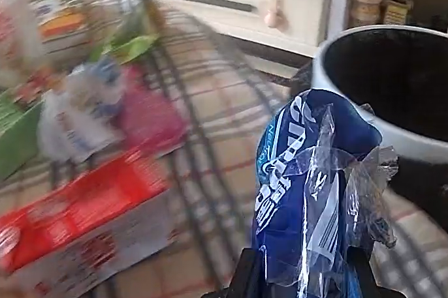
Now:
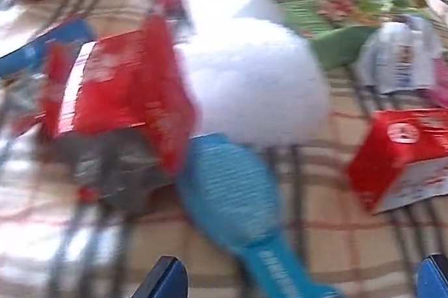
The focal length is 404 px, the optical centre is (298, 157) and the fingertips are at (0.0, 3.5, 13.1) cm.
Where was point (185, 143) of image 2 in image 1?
out of view
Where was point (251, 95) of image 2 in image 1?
out of view
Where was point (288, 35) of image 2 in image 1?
out of view
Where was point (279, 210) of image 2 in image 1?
out of view
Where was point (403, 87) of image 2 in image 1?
[92, 149]
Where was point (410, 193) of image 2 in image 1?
[79, 281]
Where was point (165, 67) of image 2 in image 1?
out of view
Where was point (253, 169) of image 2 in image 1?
out of view
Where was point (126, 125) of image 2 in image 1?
out of view
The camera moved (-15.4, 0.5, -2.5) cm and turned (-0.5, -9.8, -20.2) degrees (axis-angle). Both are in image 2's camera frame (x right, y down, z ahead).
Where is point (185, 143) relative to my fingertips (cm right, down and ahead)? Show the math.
In image 1: out of view, so can't triangulate
Depth ≈ 16.1 cm
Right of the camera = (x − centre x) × depth / focal length = (185 − 298) × 16.1 / 404 = -4.5 cm
Down from the camera = (y − centre y) × depth / focal length = (143 − 157) × 16.1 / 404 = -0.6 cm
Offset = (right, down, depth) − fingertips = (-4.5, -0.6, 16.1) − (0.0, 3.5, 13.1) = (-4.5, -4.1, 3.0) cm
Is that point where the fingertips would close? no
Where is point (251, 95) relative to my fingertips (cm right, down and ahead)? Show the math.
In image 1: out of view, so can't triangulate
Depth ≈ 19.0 cm
Right of the camera = (x − centre x) × depth / focal length = (251 − 298) × 19.0 / 404 = -2.2 cm
Down from the camera = (y − centre y) × depth / focal length = (95 − 157) × 19.0 / 404 = -2.9 cm
Offset = (right, down, depth) − fingertips = (-2.2, -2.9, 19.0) − (0.0, 3.5, 13.1) = (-2.2, -6.4, 5.9) cm
Is that point where the fingertips would close? no
